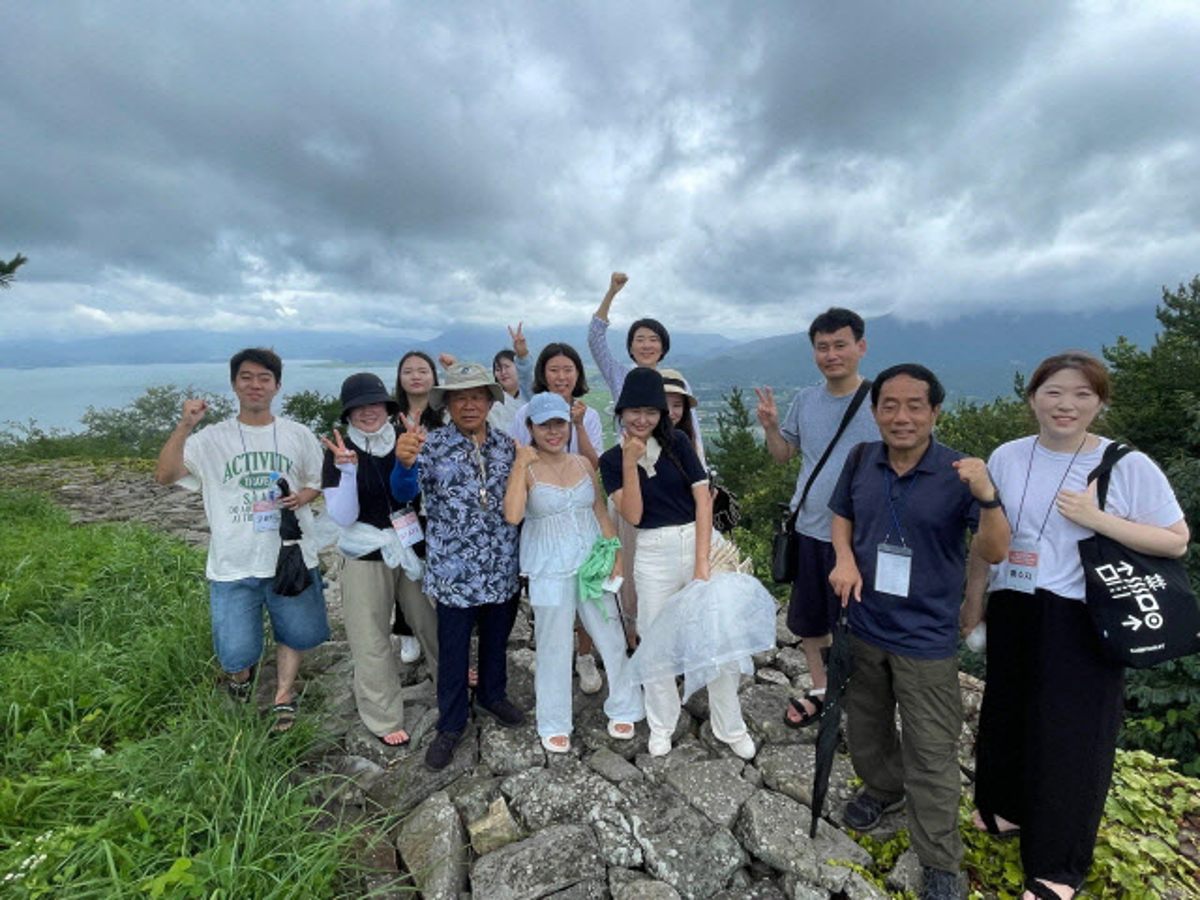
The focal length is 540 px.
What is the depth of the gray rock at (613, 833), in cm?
285.2
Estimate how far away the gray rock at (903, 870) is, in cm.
258.8
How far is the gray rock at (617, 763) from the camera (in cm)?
332.6
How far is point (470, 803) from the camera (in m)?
3.166
